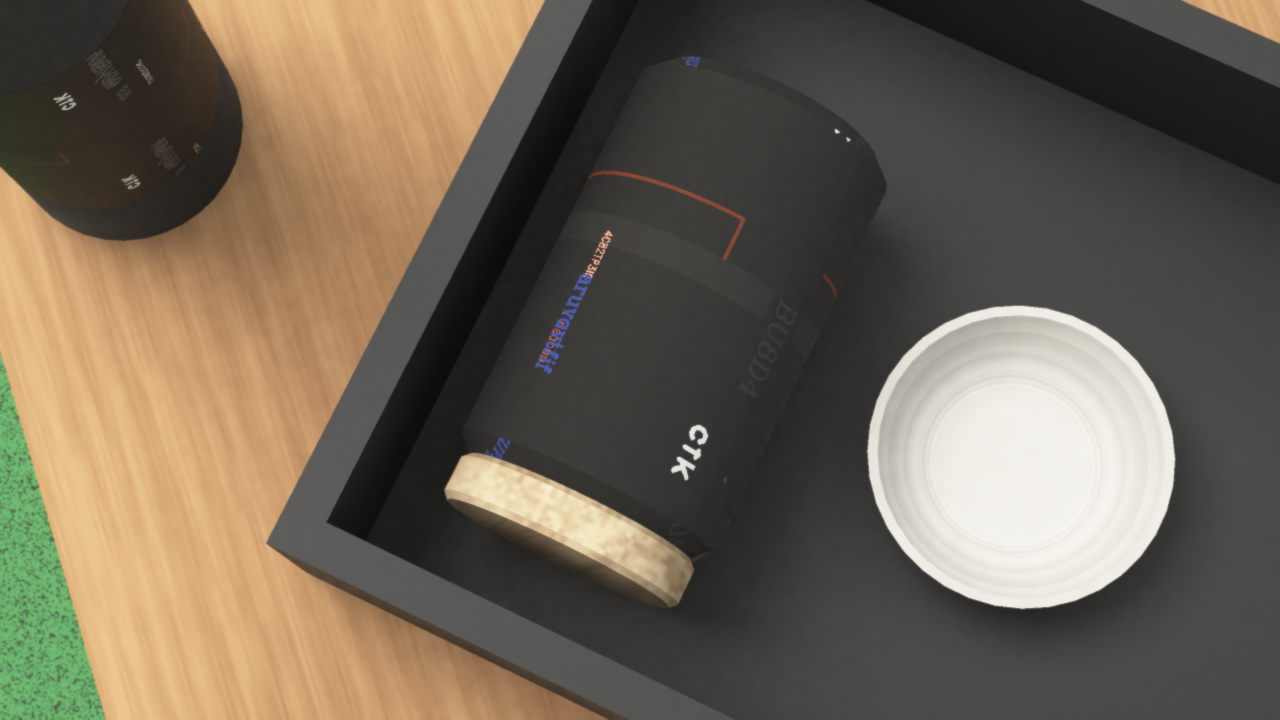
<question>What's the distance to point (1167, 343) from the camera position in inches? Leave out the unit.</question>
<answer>28.6</answer>
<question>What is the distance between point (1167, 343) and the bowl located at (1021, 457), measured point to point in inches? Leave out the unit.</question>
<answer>2.4</answer>
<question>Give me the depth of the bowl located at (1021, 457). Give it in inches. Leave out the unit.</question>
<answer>28.1</answer>
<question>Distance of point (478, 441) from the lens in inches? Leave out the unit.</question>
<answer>25.9</answer>
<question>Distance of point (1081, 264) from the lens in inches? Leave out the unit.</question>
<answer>28.8</answer>
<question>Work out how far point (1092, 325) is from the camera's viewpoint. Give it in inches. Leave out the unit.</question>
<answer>28.6</answer>
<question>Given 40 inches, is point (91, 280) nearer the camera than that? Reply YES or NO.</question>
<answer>YES</answer>
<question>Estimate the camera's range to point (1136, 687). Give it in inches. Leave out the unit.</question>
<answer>27.7</answer>
